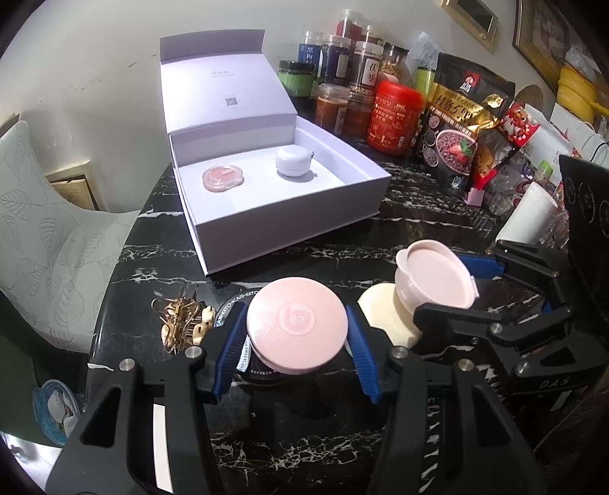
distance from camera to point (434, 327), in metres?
0.108 metres
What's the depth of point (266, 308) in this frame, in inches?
4.3 inches
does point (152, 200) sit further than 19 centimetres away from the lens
yes
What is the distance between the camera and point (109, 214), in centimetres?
62.4 centimetres
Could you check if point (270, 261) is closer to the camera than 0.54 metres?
yes
